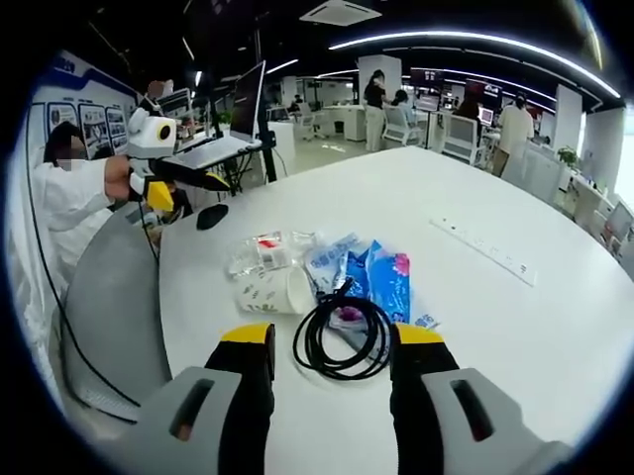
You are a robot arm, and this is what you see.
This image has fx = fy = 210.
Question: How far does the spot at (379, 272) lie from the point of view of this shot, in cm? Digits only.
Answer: 29.0

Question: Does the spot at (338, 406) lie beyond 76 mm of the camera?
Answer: yes

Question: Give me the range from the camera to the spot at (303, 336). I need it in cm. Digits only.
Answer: 25.0

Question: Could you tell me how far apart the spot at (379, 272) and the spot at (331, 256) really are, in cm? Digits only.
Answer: 9.1

